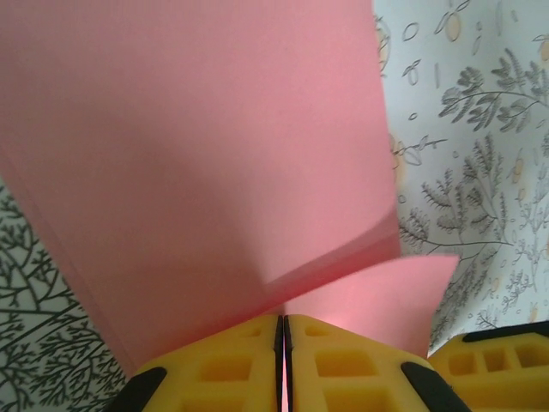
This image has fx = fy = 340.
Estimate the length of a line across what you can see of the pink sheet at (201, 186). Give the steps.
Real size ~ 10.7 cm
Opposite edges: (9, 186), (393, 186)
Size in pixels = 393 - 9 = 384 px
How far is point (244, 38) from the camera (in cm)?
7.7
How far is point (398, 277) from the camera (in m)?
0.134
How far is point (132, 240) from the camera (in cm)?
7.2
